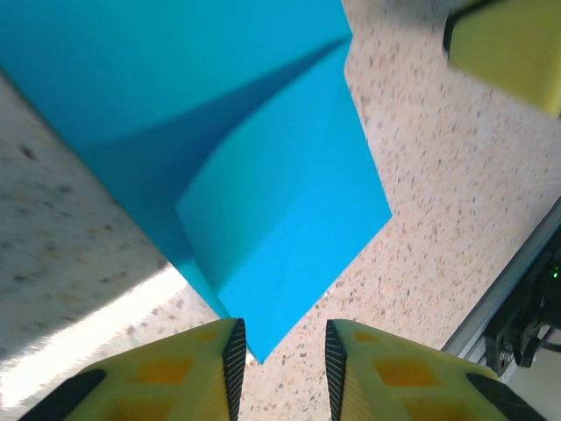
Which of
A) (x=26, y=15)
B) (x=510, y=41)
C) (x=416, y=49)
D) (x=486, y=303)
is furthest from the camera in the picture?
(x=486, y=303)

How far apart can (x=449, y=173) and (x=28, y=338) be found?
0.695 ft

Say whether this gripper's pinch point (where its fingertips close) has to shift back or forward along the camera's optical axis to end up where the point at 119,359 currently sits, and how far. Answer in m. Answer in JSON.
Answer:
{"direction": "back", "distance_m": 0.027}

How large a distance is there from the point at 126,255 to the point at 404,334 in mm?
181

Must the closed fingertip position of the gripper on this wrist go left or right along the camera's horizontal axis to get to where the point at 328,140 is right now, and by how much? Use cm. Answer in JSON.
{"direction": "right", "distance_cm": 1.8}

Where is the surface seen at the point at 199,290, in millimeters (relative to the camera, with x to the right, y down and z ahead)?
(-28, 28, 120)

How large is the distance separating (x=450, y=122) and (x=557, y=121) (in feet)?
0.575

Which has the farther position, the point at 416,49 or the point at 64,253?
the point at 416,49

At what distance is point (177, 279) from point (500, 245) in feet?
0.886

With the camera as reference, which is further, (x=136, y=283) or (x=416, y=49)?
(x=416, y=49)

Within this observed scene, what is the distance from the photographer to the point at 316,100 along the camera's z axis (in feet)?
0.434

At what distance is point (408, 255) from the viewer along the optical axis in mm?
197

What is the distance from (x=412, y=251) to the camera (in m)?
0.199

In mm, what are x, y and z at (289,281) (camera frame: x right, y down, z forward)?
(4, 30, 145)

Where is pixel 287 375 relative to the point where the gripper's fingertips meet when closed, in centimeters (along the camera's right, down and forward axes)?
(0.2, 4.3, 6.5)

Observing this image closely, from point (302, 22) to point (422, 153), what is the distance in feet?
0.326

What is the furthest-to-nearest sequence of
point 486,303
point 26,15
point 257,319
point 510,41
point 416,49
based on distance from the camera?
point 486,303 > point 416,49 > point 257,319 > point 510,41 > point 26,15

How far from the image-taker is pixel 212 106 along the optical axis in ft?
0.356

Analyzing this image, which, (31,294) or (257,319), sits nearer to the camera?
(31,294)

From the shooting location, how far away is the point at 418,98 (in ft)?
0.561

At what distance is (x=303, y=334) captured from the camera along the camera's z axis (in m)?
0.159

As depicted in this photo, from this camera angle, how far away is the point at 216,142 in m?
0.112

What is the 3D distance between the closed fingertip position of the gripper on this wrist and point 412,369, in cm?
3.6

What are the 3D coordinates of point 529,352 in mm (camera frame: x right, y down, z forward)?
(241, 137, 326)

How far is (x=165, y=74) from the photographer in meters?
0.098

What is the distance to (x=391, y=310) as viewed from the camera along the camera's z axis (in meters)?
0.200

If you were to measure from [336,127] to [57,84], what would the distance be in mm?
97
